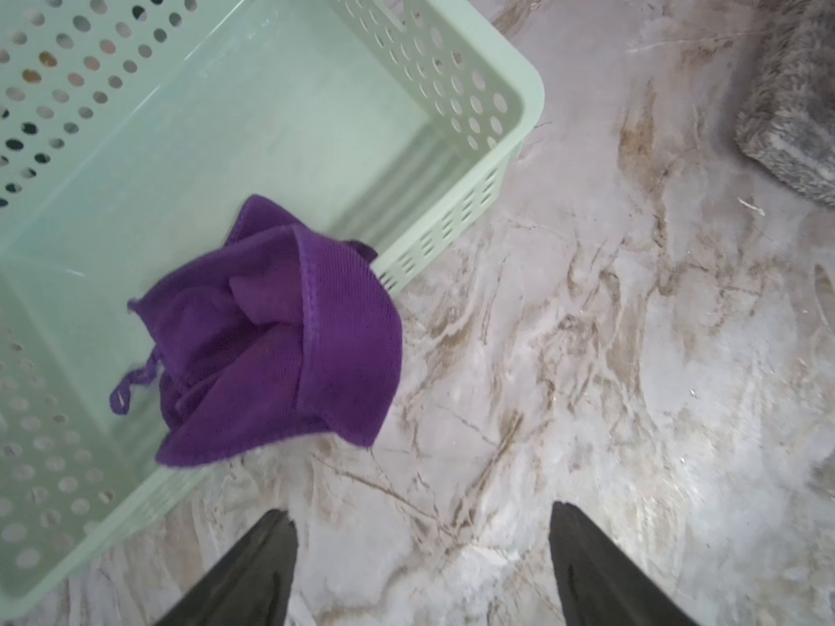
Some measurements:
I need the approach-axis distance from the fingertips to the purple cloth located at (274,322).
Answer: About 8.9 centimeters.
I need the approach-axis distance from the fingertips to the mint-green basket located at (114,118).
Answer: About 22.9 centimeters.
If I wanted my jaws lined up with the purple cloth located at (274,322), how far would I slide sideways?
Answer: Left: 7.3 centimeters.
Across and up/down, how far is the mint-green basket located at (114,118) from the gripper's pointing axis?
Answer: Left: 22.6 centimeters, then up: 9.7 centimeters.
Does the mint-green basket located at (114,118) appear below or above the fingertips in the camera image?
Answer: Above.
